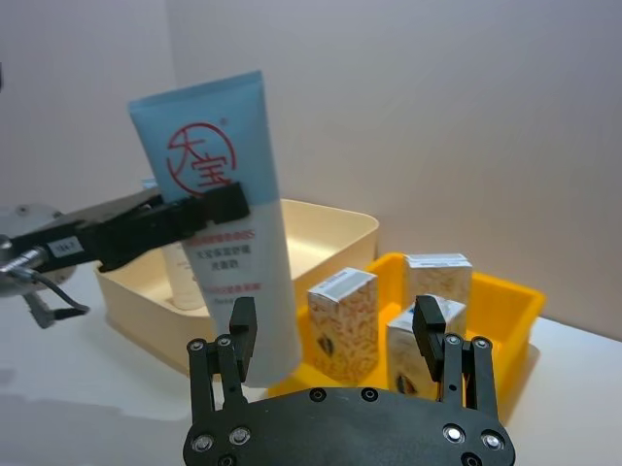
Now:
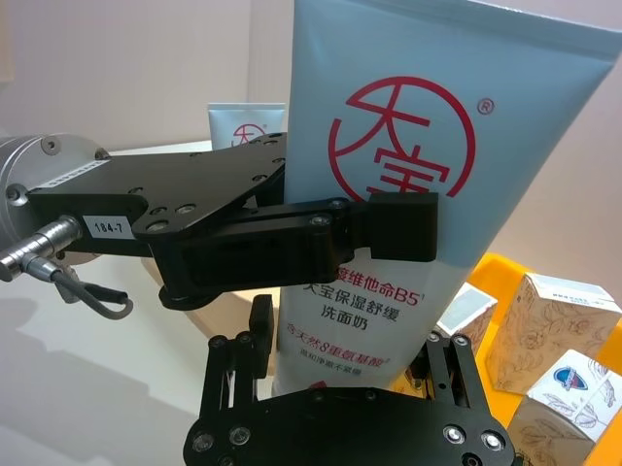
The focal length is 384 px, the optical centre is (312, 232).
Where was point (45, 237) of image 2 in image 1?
[25, 257]
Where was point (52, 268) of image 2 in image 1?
[32, 272]
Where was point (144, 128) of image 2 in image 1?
hidden
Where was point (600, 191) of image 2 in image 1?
[460, 187]
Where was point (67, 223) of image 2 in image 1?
[38, 250]
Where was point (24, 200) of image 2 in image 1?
[9, 244]
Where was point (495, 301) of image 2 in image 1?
[374, 276]
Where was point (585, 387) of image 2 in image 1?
hidden
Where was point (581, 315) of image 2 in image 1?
[445, 274]
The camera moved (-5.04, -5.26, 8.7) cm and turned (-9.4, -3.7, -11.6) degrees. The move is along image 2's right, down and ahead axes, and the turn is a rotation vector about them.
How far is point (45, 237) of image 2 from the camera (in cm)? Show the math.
Match in image 1: (25, 257)
Lens distortion: small
Without the rotation = (25, 257) rotated by (9.4, 3.7, 11.6) degrees = (65, 140)
Disparity in y = 140 - 237 = -97 px
Pixels from centre = 140 - 232 = -92 px
Depth = (focal length * move down - pixels from centre * move ahead) / disparity = (384 * (-5.26) - (-92) * 8.7) / (-97) = (-2019.84 - (-800.4)) / (-97) = -1219.44 / (-97) = 12.6 cm
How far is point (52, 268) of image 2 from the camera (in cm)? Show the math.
Match in image 1: (32, 272)
Lens distortion: small
Without the rotation = (32, 272) rotated by (9.4, 3.7, 11.6) degrees = (70, 156)
Disparity in y = 156 - 268 = -112 px
Pixels from centre = 156 - 232 = -76 px
Depth = (focal length * move down - pixels from centre * move ahead) / disparity = (384 * (-5.26) - (-76) * 8.7) / (-112) = (-2019.84 - (-661.2)) / (-112) = -1358.64 / (-112) = 12.1 cm
